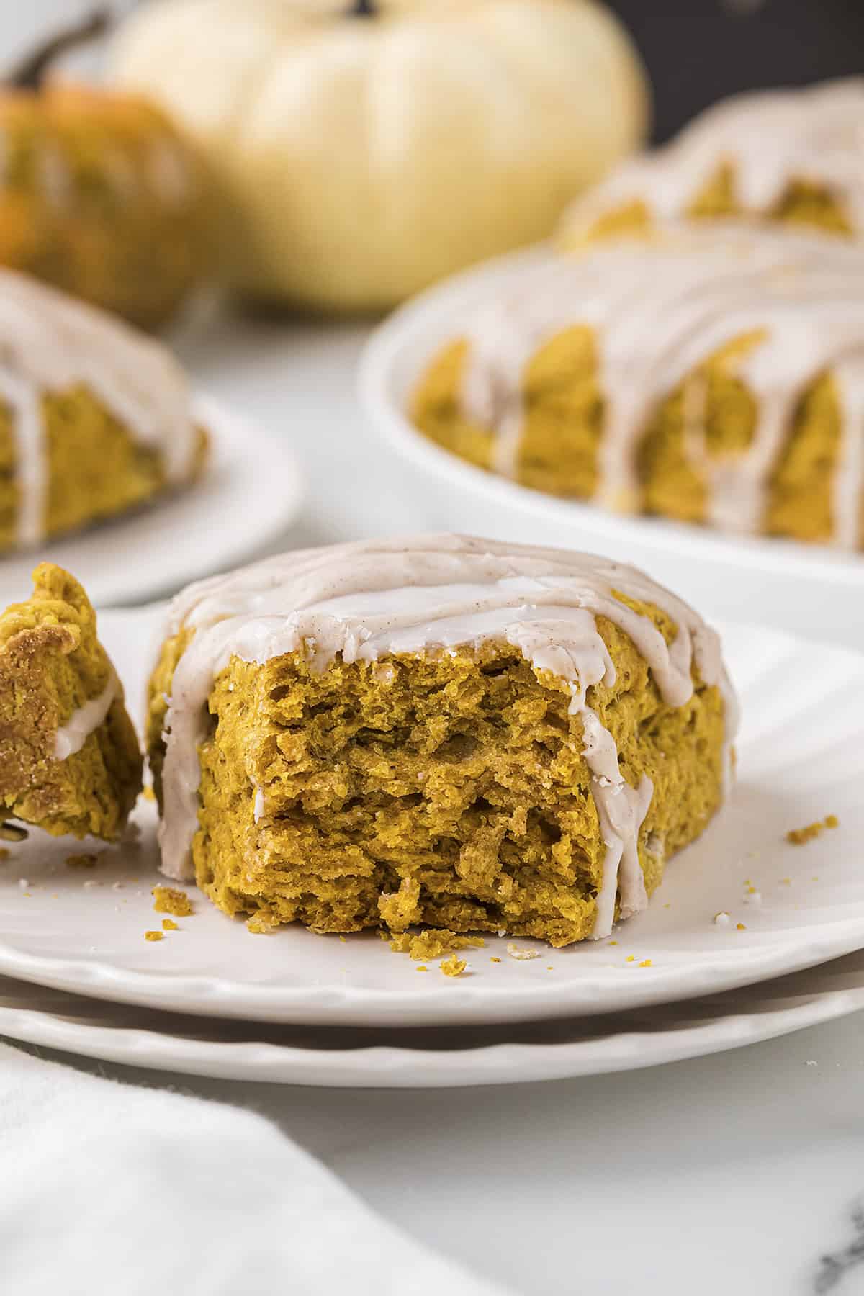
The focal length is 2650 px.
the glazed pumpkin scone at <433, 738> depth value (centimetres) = 35.9
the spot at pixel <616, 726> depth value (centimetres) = 36.2
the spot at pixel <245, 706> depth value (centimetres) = 36.5
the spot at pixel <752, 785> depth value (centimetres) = 39.7
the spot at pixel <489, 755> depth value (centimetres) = 36.0
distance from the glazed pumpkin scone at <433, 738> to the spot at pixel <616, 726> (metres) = 0.025
